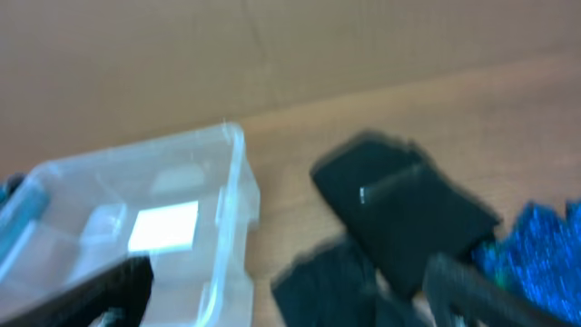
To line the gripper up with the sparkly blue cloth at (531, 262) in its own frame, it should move 25 cm to the right and 15 cm down.
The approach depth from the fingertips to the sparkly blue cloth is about 16 cm.
